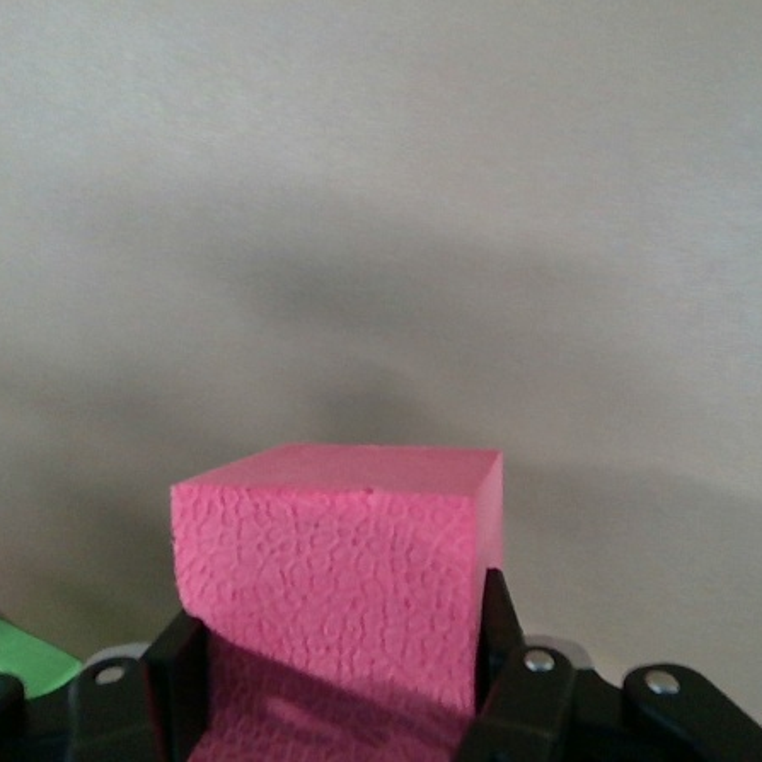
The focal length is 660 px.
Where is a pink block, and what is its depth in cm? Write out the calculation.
Pixel: (334, 561)
Edge pixels: (183, 602), (479, 602)
Span in the image = 479 - 183 = 296 px
True span: about 5.6 cm
Distance from the camera = focal length * true span / span in the image = 660 * 5.6 / 296 = 12.5 cm
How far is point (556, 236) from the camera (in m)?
0.241
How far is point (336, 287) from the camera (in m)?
0.269
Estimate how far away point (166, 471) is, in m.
0.306
